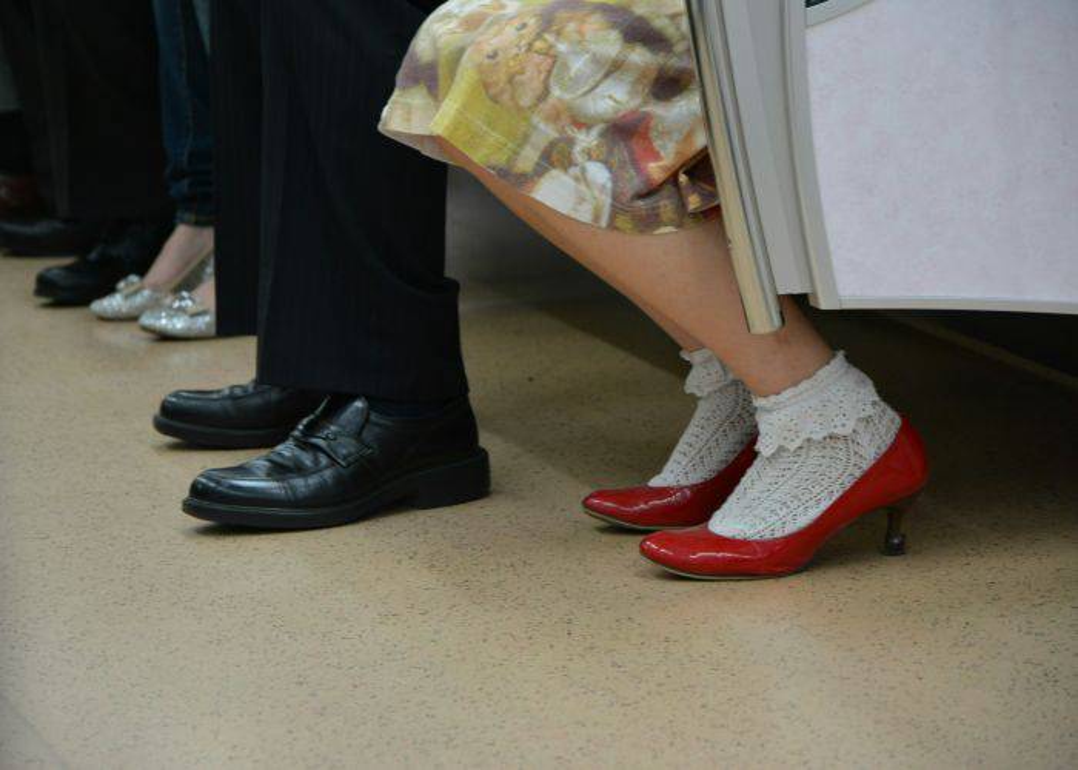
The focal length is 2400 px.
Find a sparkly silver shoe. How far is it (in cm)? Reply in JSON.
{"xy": [145, 296], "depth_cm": 297.1}
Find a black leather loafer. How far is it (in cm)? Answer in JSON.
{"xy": [350, 470], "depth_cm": 215.2}
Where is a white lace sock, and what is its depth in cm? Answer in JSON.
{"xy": [807, 453], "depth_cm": 197.8}
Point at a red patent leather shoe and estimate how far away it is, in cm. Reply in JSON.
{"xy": [807, 541], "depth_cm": 198.6}
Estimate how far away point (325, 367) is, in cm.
217.4
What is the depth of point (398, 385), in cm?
217.8
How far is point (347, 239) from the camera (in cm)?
216.1
